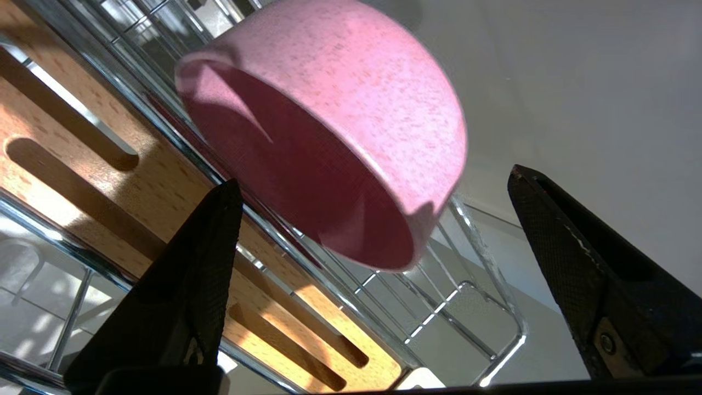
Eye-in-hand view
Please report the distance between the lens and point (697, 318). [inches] Roughly 2.5 inches
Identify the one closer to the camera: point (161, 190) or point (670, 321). Point (670, 321)
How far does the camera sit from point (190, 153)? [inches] Roughly 4.8 inches
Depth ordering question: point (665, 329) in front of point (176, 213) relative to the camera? Yes
